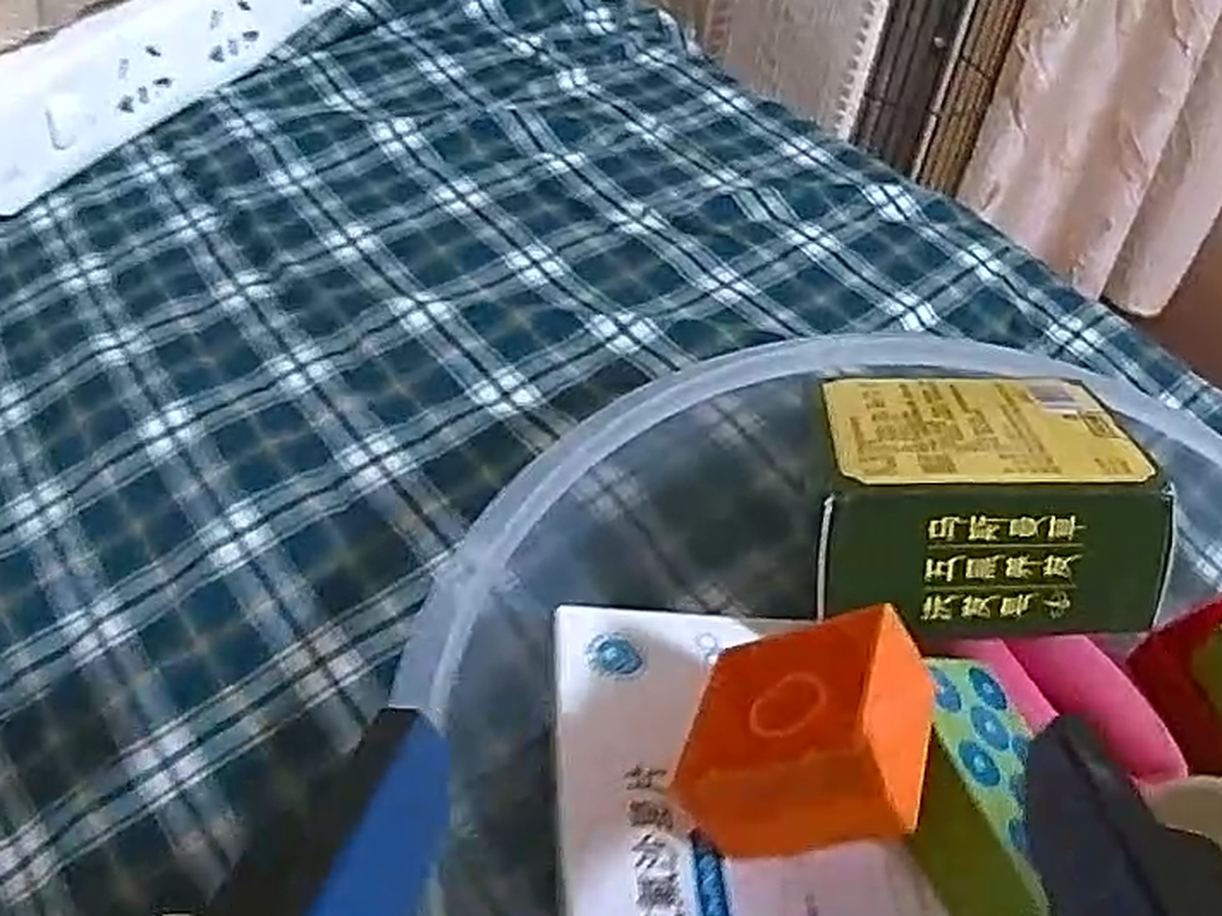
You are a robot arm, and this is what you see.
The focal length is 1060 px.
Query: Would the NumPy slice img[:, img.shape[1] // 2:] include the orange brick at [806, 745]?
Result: Yes.
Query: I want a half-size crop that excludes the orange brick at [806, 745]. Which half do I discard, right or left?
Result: Right.
